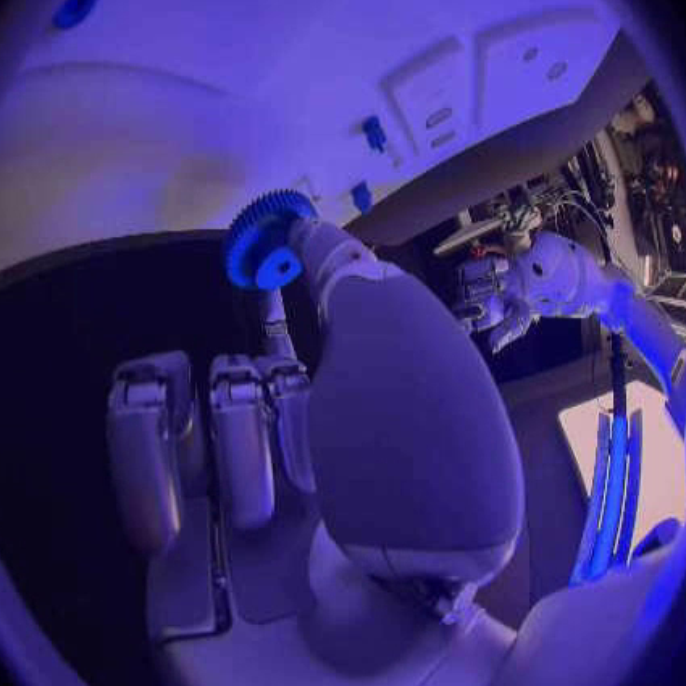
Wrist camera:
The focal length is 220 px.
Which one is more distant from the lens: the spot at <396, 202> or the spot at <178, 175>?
the spot at <396, 202>
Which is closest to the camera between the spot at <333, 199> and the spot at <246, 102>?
the spot at <246, 102>
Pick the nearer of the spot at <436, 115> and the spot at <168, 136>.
the spot at <168, 136>
